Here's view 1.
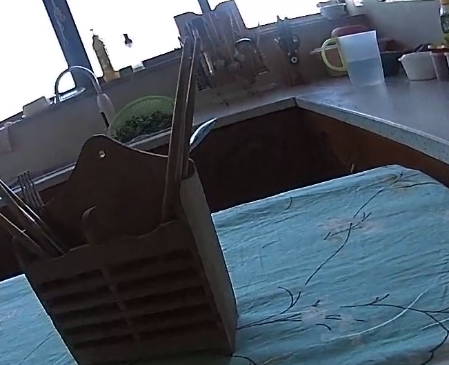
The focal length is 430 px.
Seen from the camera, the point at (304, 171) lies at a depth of 4.3 ft.
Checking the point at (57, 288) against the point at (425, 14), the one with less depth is the point at (57, 288).
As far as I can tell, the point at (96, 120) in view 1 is 5.6 ft from the camera.
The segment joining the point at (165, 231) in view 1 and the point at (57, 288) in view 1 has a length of 0.3 ft.
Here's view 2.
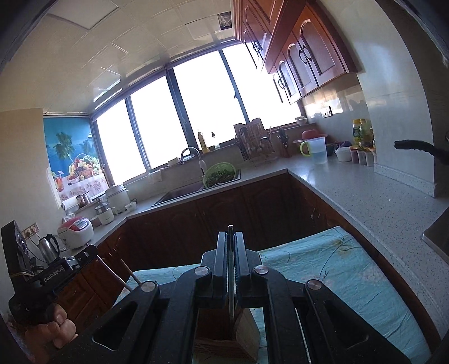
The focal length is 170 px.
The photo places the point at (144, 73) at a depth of 4.8 ft.
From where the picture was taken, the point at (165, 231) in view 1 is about 0.9 ft away.
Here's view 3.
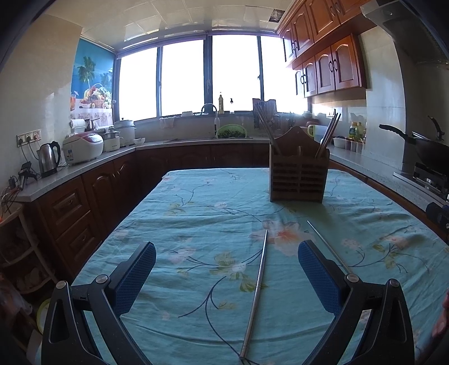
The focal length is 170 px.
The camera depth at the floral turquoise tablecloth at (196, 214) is 1.3 ft.
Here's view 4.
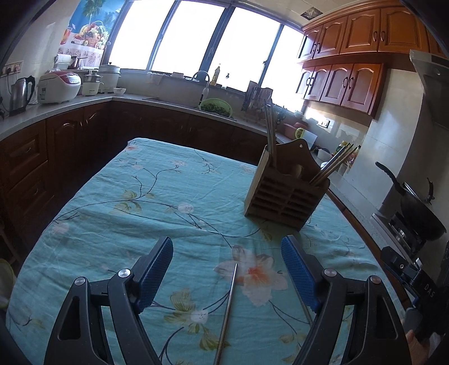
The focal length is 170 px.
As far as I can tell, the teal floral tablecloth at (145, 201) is 1.0 ft from the camera.
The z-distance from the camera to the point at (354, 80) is 2.8 ft.
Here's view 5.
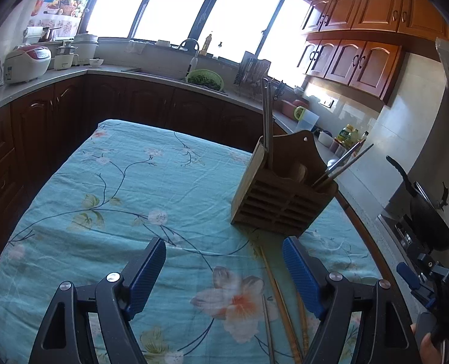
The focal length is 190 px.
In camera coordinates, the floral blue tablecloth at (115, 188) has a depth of 1.0 ft.
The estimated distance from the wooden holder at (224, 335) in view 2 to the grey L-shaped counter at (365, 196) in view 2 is 1.8 ft.
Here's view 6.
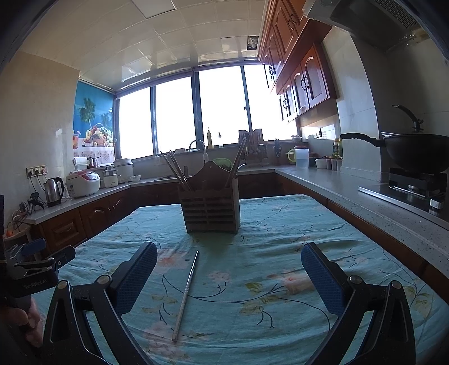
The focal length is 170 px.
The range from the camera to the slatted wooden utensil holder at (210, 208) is 1.3 ft.
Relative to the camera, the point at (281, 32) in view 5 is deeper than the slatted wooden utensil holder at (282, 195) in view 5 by 3.8 ft.
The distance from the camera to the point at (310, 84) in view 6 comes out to 3.0 ft.
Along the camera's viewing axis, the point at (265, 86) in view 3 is 6.1 ft out.
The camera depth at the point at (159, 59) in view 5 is 4.8 ft.
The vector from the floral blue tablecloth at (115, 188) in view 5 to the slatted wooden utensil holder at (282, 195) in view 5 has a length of 0.9 ft.
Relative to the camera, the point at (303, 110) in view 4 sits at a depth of 6.2 ft.
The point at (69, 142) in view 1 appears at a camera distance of 5.6 ft.
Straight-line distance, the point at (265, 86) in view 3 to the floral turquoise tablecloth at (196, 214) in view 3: 6.9 ft.
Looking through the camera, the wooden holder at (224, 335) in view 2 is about 0.5 ft away.
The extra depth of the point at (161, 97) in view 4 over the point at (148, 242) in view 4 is 4.7 ft.
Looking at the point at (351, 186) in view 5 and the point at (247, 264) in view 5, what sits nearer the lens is the point at (247, 264) in view 5.
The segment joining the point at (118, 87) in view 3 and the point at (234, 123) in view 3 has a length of 5.9 ft.
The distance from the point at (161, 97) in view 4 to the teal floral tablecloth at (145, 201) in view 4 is 6.0 ft.
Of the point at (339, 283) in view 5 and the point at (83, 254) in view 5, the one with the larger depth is the point at (83, 254) in view 5.
